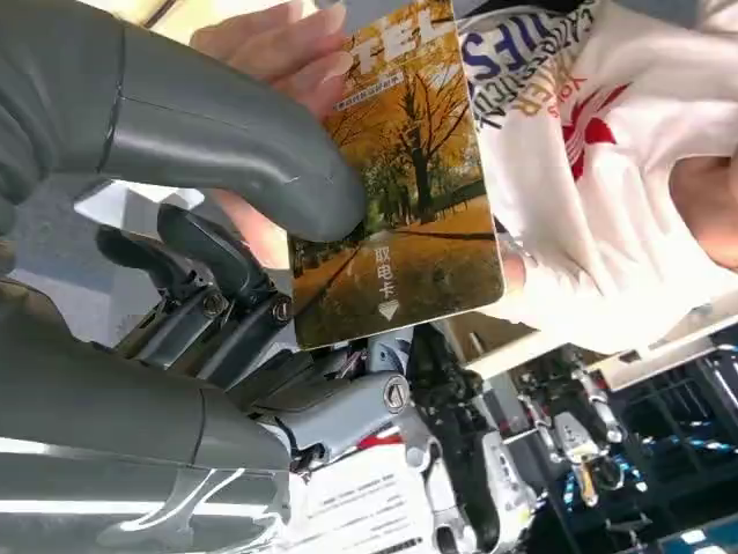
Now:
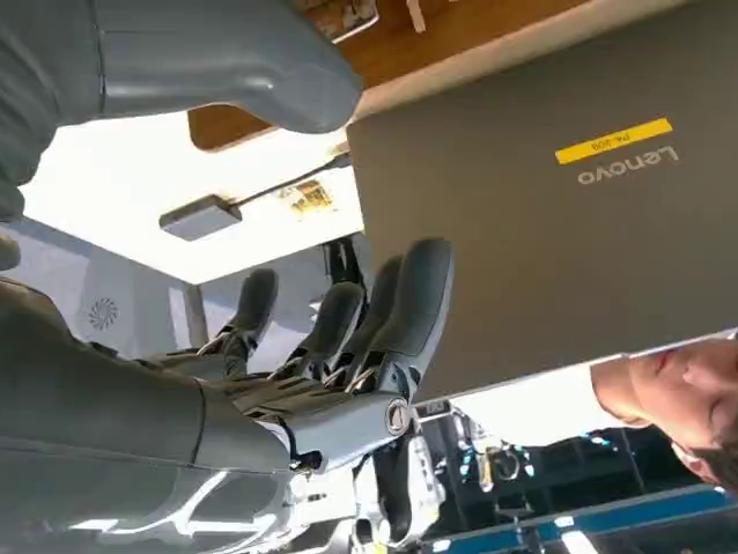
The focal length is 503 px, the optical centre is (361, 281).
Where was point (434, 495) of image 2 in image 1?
[521, 495]
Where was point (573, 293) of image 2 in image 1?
out of view
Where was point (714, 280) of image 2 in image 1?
out of view
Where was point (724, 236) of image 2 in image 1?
out of view
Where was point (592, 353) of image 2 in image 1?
out of view
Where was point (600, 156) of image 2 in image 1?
out of view
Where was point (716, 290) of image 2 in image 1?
out of view
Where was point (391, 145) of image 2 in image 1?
out of view
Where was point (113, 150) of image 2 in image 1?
out of view
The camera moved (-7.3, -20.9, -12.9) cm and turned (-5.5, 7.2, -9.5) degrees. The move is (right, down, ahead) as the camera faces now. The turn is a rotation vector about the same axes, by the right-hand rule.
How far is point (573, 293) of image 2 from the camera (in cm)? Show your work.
Same point in image 1: out of view, so can't triangulate
Depth ≈ 29.9 cm
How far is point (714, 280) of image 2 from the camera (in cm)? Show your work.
Same point in image 1: out of view, so can't triangulate
Depth ≈ 27.8 cm
